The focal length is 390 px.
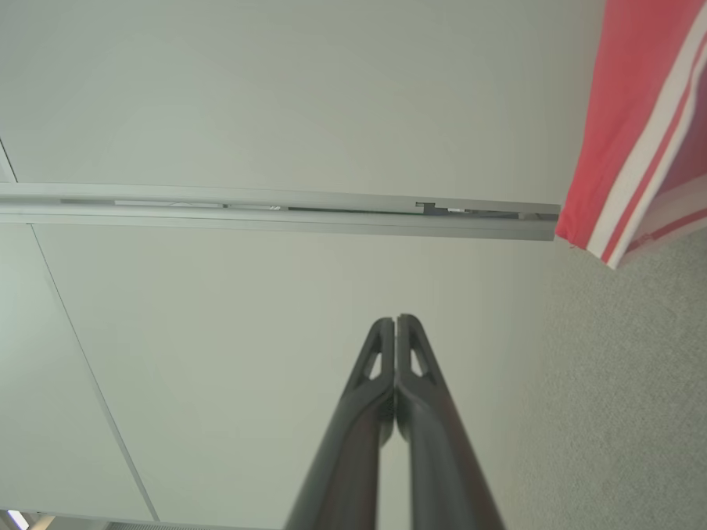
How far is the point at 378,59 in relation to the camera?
2.020ft

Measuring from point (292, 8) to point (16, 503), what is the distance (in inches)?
69.27

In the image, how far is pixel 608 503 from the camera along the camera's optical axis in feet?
0.735

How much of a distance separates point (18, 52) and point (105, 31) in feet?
0.602

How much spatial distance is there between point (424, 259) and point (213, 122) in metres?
0.447

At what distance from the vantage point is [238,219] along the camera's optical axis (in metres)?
0.778

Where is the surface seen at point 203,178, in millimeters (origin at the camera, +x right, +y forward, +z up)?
(-277, 760, 160)

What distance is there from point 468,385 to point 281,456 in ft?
1.824

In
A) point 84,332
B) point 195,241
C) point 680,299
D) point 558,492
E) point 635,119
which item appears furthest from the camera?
point 84,332

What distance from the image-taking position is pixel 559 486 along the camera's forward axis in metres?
0.301

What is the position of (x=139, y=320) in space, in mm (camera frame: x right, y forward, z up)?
(-489, 925, -130)

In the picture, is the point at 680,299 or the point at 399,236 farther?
the point at 399,236

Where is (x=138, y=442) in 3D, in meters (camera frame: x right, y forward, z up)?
(-0.608, 1.110, -0.504)

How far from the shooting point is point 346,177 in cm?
70.7

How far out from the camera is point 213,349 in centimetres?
92.1

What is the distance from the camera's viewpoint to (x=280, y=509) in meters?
1.131

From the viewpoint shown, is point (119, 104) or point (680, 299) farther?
point (119, 104)

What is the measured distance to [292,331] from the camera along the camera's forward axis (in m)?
0.862

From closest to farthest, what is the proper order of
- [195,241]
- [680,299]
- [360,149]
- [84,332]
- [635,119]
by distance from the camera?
[635,119] < [680,299] < [360,149] < [195,241] < [84,332]

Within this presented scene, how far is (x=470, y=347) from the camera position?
0.794 metres

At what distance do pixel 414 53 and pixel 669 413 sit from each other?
0.588 m

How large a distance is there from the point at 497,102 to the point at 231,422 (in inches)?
37.77

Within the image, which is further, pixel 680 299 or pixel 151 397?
pixel 151 397
